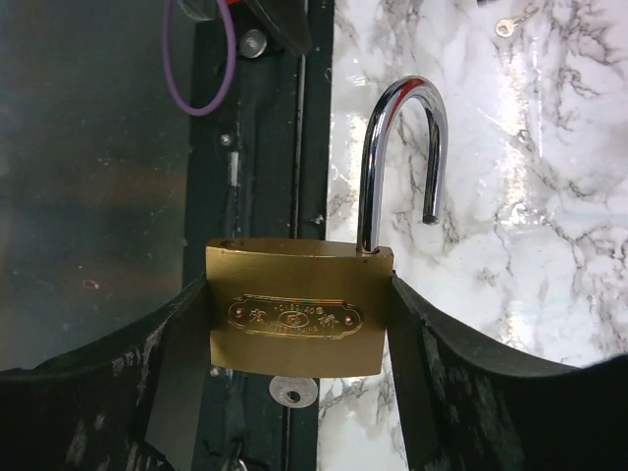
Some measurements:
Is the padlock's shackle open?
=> Yes, the shackle is open, with one end free of the lock body.
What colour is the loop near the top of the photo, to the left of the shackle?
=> Purple
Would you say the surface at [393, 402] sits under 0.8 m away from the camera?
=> Yes
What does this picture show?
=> A black two-fingered gripper holds an open brass padlock above a white marble-patterned surface and a dark panel.
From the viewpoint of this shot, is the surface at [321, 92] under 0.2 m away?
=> No
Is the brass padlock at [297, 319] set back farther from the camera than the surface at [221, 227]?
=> No
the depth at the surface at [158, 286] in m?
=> 0.425 m
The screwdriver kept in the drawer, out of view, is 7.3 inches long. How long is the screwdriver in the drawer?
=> The screwdriver is 7.3 inches long.
